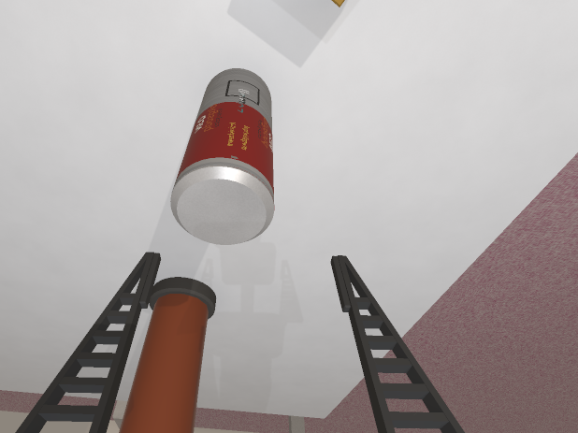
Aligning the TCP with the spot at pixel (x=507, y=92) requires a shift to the right.
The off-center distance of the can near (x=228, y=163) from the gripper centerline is 0.8 cm left.
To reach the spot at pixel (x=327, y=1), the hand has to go right.
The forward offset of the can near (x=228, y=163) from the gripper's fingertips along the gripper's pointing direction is 3.6 cm.
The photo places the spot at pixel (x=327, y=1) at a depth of 21.3 cm.
